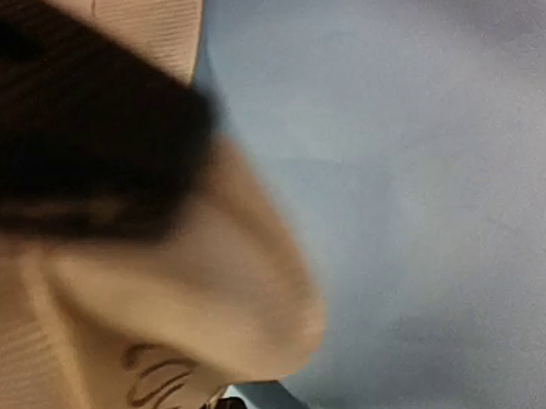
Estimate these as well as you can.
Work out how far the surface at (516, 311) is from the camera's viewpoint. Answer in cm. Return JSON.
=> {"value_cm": 10.2}
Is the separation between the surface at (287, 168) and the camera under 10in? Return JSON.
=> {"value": true}
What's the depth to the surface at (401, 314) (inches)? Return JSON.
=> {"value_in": 4.6}
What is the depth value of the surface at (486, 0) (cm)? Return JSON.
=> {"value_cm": 11.0}
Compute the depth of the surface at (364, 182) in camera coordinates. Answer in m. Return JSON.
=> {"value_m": 0.131}
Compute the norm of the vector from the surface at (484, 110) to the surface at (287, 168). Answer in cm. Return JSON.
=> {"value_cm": 6.1}
